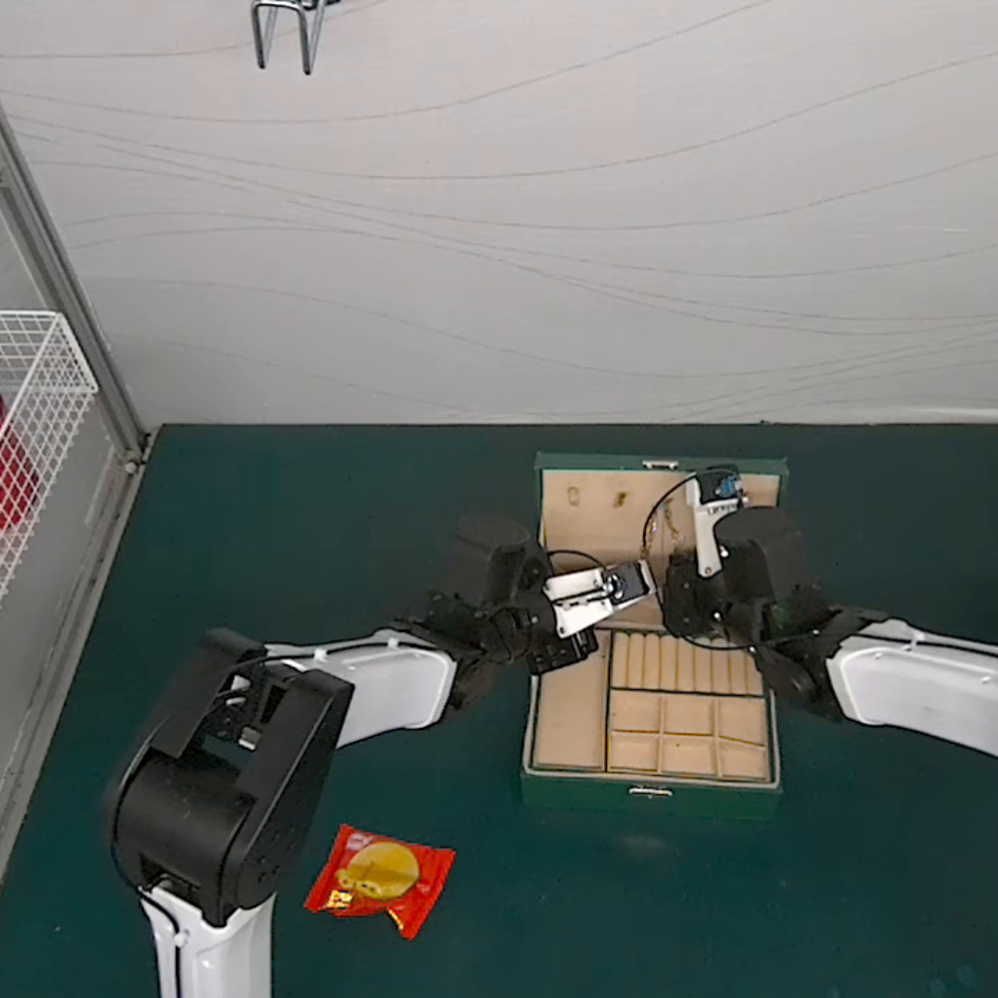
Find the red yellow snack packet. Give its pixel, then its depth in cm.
(362, 872), 86.9 cm
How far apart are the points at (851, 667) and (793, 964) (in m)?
0.306
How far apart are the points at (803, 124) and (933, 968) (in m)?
0.769
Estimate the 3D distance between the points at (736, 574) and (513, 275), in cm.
49.1
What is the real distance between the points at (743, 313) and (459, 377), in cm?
33.9
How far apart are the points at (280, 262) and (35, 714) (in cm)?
53.4
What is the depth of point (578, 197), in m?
1.035
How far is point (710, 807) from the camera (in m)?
0.903
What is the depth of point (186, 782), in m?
0.529
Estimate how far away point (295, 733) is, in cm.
53.0
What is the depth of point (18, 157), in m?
0.976
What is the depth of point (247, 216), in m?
1.039
